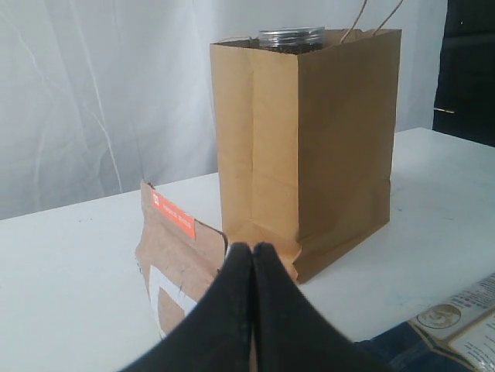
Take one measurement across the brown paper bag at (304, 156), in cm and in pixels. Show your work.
Physical size ≈ 22.6 cm
Edges: (218, 163), (391, 150)
Size in pixels = sqrt((391 - 218)^2 + (163 - 150)^2) = 173 px
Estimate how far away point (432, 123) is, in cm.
107.8
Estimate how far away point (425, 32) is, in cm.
97.3
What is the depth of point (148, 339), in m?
0.382
